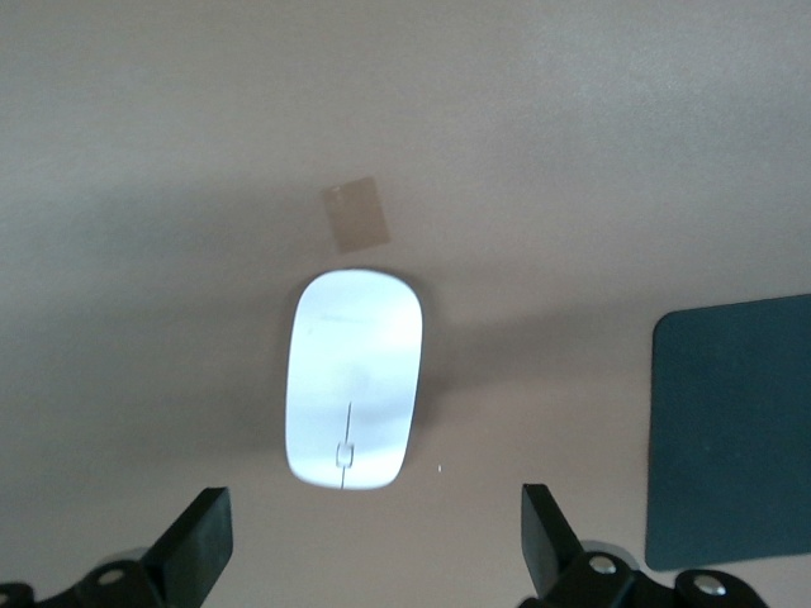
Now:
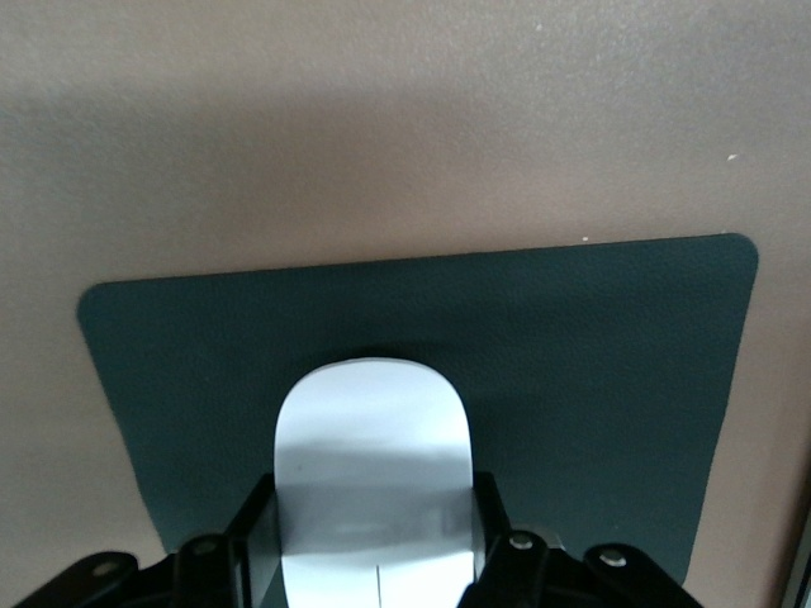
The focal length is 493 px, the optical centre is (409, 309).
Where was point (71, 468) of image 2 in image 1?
[611, 433]
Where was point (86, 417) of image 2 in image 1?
[633, 397]
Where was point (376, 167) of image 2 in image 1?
out of view
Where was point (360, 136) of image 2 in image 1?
out of view
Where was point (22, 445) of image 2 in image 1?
[588, 418]
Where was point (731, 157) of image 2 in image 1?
out of view
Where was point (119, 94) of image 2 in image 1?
[716, 205]
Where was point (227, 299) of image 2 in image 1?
[739, 318]
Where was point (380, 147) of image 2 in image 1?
out of view
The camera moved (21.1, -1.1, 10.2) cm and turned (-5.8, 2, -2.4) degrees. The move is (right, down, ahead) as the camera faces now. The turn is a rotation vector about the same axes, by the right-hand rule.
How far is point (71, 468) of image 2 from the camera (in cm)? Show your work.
Same point in image 1: (611, 433)
Lens distortion: small
With the camera's turn undone = (611, 433) rotated by (5.8, -2, 2.4) degrees = (583, 387)
Disparity in x = 583 - 71 = 512 px
Pixels from centre = 583 - 409 = 174 px
Depth = (focal length * move right - pixels from centre * move ahead) / disparity = (493 * 21.1 - 174 * 10.2) / 512 = (10402.3 - 1774.8) / 512 = 8627.5 / 512 = 16.9 cm
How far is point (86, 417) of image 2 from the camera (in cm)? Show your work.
Same point in image 1: (633, 397)
Lens distortion: small
With the camera's turn undone = (633, 397) rotated by (5.8, -2, 2.4) degrees = (607, 354)
Disparity in x = 607 - 86 = 521 px
Pixels from centre = 607 - 409 = 198 px
Depth = (focal length * move right - pixels from centre * move ahead) / disparity = (493 * 21.1 - 198 * 10.2) / 521 = (10402.3 - 2019.6) / 521 = 8382.7 / 521 = 16.1 cm
